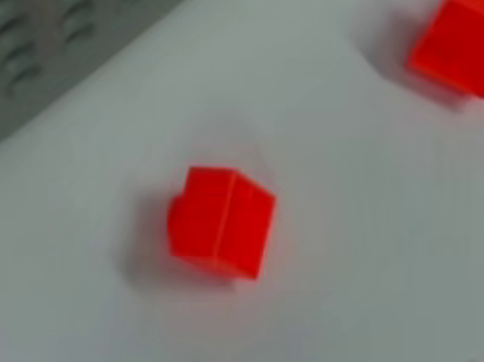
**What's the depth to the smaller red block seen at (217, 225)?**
18 centimetres

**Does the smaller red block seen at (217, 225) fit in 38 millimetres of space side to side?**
yes

